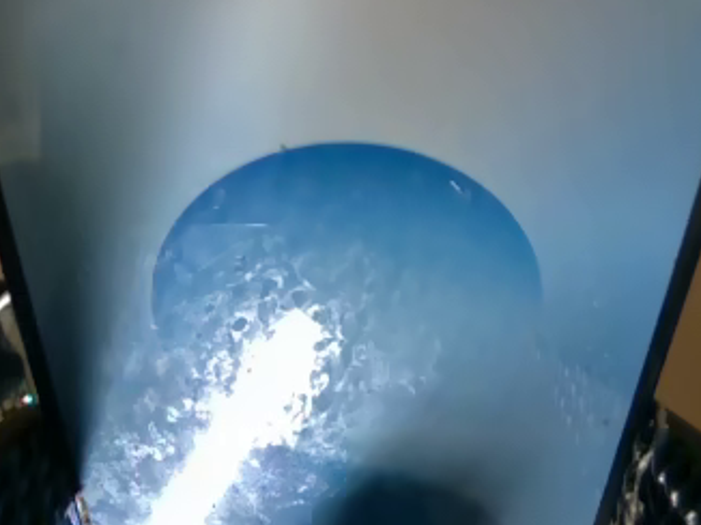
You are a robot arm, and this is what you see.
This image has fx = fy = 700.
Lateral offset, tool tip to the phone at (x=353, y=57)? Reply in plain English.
For the phone: 0.1 cm right.
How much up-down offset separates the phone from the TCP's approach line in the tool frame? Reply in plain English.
5.5 cm up.
